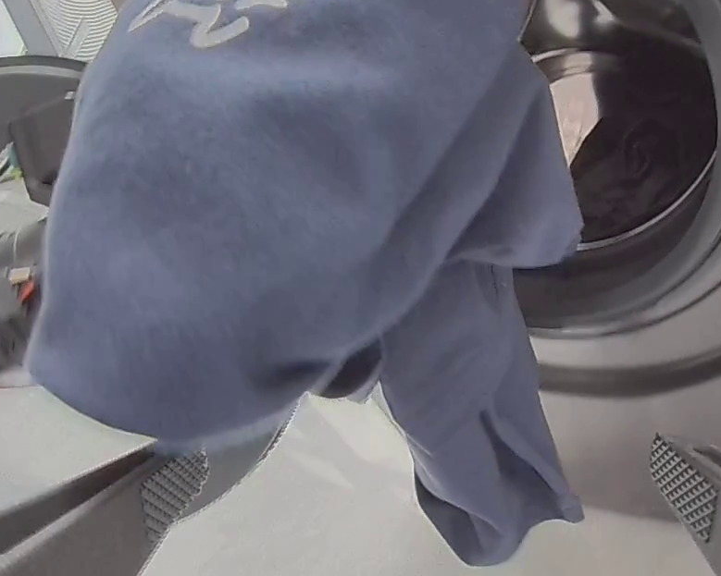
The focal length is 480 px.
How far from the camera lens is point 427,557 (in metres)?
0.561

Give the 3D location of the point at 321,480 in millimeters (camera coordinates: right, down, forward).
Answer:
(-65, 308, 763)

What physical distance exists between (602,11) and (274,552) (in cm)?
81.2

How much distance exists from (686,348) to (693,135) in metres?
0.150

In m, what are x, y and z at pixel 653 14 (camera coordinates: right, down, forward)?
(0.275, -0.251, 0.354)

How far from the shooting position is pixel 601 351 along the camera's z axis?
319 millimetres

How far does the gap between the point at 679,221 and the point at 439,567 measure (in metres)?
0.480

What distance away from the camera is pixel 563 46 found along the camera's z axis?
42.9 cm

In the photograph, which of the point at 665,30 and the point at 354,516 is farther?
the point at 354,516

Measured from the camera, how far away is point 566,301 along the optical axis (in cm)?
31.8

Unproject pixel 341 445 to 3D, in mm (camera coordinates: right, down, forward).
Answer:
(-33, 264, 809)

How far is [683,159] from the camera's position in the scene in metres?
0.292

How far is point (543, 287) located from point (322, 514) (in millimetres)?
531

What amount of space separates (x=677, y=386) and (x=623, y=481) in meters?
0.173

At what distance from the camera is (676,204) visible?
28.1 cm

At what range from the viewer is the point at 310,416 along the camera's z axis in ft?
2.999

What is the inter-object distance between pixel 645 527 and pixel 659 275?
34.8 cm

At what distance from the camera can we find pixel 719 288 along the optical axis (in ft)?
0.742

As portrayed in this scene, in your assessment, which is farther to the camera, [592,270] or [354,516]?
[354,516]

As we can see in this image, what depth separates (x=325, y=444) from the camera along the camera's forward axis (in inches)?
32.75
